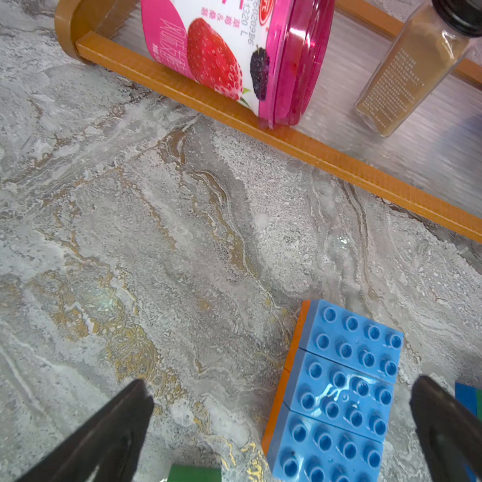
Suppose the image is mirrored top-to-bottom; is the blue block seen at (355,342) then positioned higher in it than the spice bottle seen at (438,34)? -> Yes
The arm nudges the spice bottle seen at (438,34) directly toward the blue block seen at (355,342). In which image direction does the spice bottle seen at (438,34) move, left or right? -> Left
If you extend the line from the blue block seen at (355,342) through the spice bottle seen at (438,34) beyond the spice bottle seen at (438,34), does it keep heading left or right horizontally? -> Right
